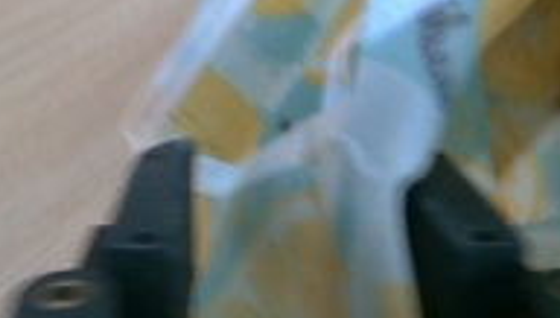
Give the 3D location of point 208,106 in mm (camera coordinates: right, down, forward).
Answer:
(-19, -13, 161)

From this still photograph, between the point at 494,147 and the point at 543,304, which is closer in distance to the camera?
the point at 543,304

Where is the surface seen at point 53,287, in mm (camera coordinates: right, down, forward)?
(-26, 15, 70)

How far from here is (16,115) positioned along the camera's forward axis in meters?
0.165

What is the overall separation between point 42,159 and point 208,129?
44mm

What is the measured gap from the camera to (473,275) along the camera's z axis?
0.075 metres

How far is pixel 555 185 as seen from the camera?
0.509 ft

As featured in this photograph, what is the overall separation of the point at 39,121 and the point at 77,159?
16mm

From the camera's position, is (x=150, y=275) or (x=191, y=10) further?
(x=191, y=10)

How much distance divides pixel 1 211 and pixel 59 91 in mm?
36

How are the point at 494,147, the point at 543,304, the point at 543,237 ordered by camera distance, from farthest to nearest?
the point at 494,147 → the point at 543,237 → the point at 543,304

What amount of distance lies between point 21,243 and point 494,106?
0.123 metres

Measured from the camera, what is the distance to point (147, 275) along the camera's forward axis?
0.248 feet

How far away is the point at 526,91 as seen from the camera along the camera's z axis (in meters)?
0.166

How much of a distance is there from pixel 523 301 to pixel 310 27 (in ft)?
0.349

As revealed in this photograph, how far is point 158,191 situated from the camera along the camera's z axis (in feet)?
0.292

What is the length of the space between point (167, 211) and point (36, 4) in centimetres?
12.3

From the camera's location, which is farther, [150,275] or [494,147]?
[494,147]

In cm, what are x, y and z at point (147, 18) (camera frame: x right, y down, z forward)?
(-3.8, -4.0, 17.7)

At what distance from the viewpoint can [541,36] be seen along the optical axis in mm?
172

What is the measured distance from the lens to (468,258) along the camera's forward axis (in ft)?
0.244

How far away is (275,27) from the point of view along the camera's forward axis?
16.3cm

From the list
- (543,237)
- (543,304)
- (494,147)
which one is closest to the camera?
(543,304)
